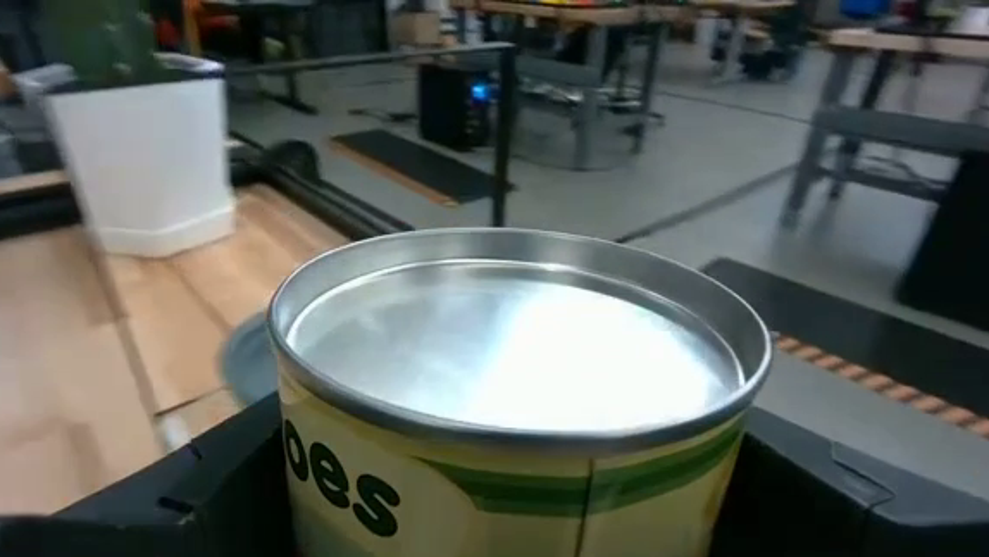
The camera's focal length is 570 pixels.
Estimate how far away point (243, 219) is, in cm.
58.4
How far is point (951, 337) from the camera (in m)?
1.77
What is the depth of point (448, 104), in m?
3.24
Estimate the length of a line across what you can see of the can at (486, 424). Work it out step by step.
True span ~ 5.7 cm
Edge pixels: (283, 424), (743, 424)
Span in the image = 743 - 283 = 460 px
